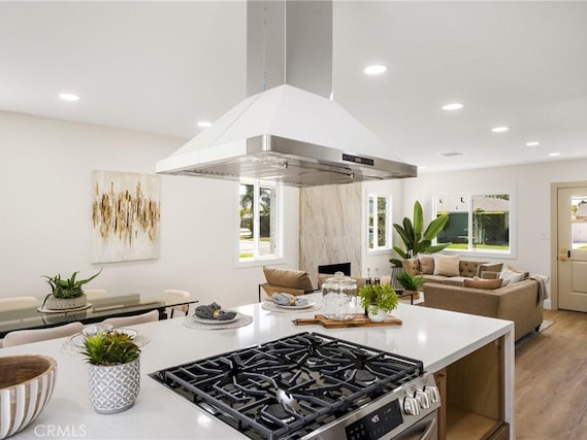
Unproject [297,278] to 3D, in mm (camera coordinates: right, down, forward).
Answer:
(42, 661, 4379)

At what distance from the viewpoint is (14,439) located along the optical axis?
0.93 meters

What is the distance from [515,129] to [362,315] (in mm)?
3464

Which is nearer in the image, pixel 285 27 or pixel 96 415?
pixel 96 415

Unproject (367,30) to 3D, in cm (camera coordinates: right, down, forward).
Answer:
(41, -105, 216)

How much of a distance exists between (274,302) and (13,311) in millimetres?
2107

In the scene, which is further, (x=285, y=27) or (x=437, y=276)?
(x=437, y=276)

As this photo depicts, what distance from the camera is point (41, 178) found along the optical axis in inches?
152

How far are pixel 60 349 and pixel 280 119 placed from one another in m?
1.33

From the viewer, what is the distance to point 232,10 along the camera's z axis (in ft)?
6.49

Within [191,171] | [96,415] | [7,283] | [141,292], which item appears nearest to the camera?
[96,415]

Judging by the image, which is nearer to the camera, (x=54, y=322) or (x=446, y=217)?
(x=54, y=322)

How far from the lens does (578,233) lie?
6.63m

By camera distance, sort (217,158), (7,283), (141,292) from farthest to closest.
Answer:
(141,292) → (7,283) → (217,158)

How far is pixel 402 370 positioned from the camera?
141cm

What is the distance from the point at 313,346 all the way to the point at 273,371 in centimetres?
32

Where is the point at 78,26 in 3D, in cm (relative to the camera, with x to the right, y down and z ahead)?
(-118, -107, 210)

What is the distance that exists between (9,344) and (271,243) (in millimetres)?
4318

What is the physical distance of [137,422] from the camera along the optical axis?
102 centimetres

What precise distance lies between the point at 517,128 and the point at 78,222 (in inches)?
193

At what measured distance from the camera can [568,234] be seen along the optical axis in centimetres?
668

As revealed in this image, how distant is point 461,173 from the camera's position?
799cm

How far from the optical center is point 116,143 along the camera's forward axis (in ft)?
14.4
